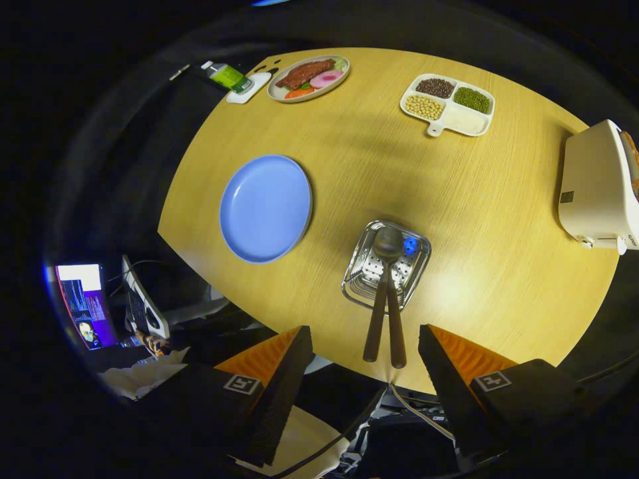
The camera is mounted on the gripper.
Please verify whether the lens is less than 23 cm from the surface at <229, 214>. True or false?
False
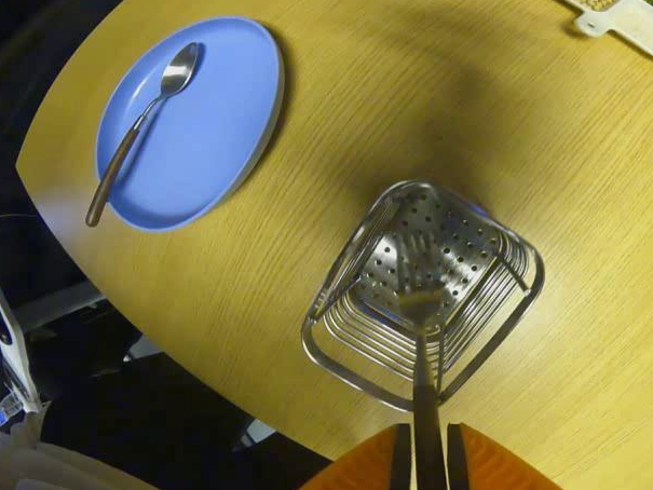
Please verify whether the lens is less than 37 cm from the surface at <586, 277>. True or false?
True
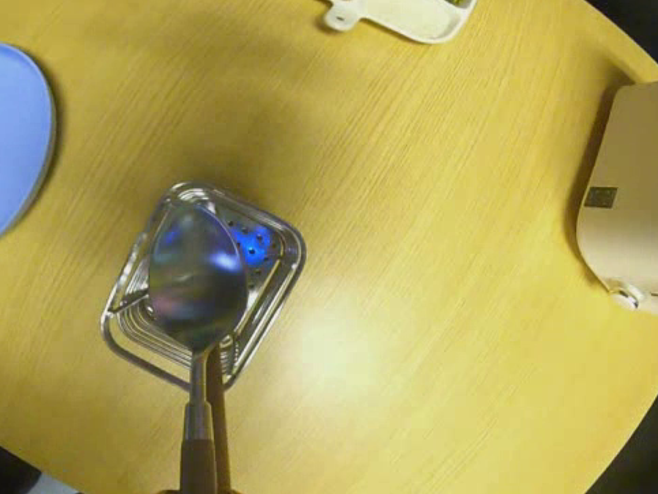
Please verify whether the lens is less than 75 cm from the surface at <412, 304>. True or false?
True
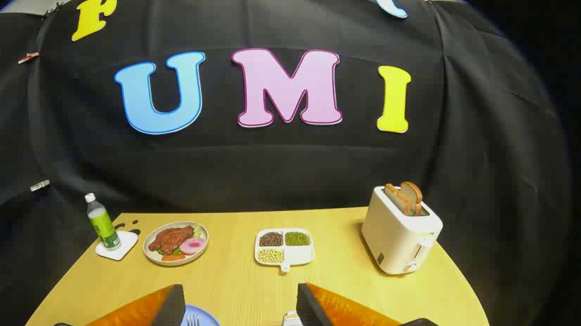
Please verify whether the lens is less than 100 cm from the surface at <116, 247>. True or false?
True
